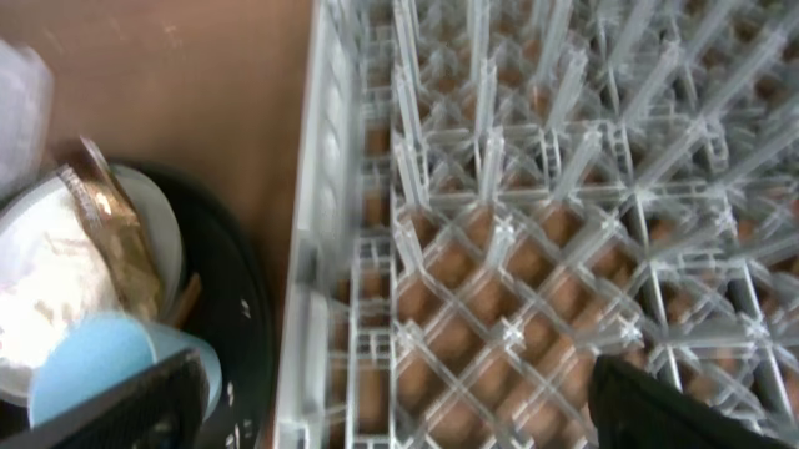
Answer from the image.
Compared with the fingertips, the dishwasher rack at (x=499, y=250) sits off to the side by 6.3 cm to the right.
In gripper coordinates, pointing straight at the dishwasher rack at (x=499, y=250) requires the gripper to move down.
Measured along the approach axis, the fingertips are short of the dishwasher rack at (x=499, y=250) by 14.8 cm.
